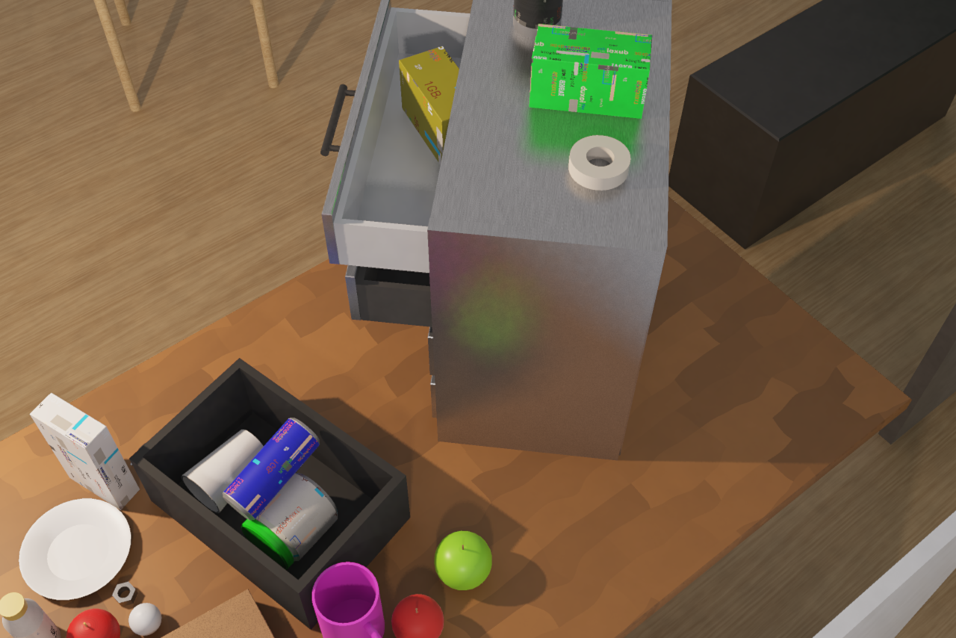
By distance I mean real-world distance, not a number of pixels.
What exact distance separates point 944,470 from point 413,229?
5.123 feet

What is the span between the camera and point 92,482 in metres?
1.45

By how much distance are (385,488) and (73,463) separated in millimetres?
427

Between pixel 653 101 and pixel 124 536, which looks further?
pixel 124 536

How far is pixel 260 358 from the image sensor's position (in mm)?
1628

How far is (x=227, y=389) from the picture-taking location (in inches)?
58.13

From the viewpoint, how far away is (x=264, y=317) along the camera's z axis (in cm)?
167.5

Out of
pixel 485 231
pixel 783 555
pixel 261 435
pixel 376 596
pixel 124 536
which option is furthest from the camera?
pixel 783 555

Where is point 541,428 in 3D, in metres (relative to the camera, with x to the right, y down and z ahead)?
(0.088, 0.151, 1.480)

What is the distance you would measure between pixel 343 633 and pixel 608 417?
1.451 feet

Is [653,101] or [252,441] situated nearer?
[653,101]

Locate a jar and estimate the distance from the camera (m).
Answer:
[292,521], 1.372 m

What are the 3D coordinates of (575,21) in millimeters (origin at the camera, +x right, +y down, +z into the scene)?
(127, -386, 1392)

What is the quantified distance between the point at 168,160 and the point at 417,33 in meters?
1.52

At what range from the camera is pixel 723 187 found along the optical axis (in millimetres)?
2588

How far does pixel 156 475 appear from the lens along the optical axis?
137.3cm

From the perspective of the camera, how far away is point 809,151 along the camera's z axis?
8.189 ft

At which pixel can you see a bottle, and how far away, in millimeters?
(26, 618), 1284 millimeters

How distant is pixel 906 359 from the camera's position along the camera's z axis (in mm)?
2453
